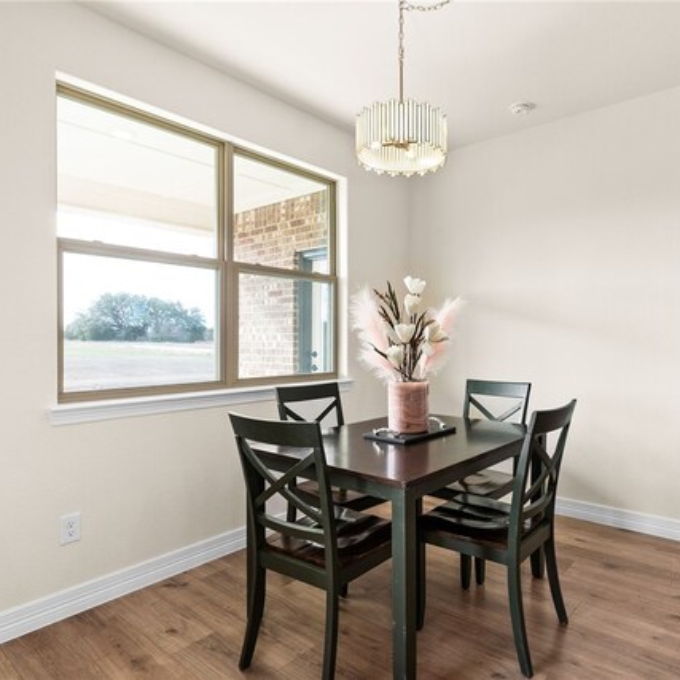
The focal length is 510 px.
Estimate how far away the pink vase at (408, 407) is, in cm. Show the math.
Endpoints: (408, 381), (408, 433)
Actual size ≈ 23.7 cm
Size in the image = 433 - 381 = 52 px
Distance = focal length · actual size / size in the image = 510 · 23.7 / 52 = 232.4 cm
